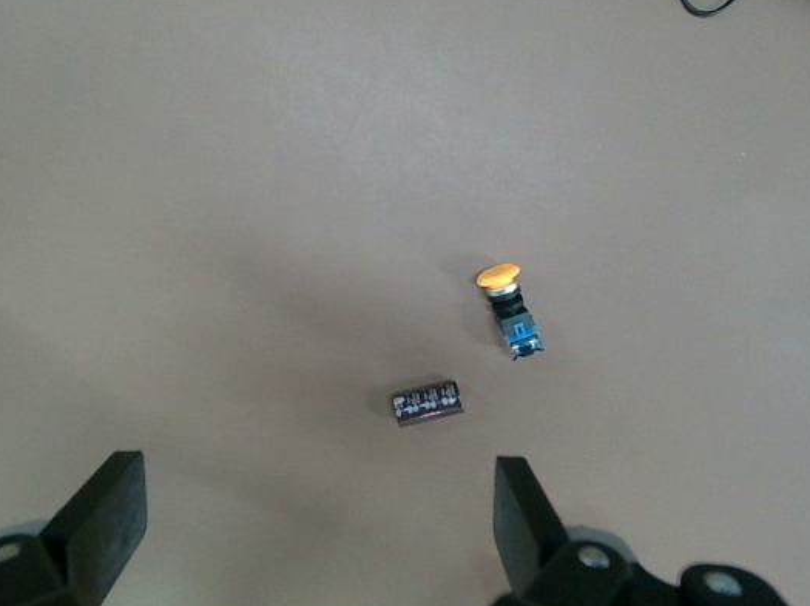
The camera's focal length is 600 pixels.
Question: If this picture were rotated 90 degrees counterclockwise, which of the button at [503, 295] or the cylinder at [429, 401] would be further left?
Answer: the button

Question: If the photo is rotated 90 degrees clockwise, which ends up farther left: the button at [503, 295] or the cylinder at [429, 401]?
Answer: the cylinder

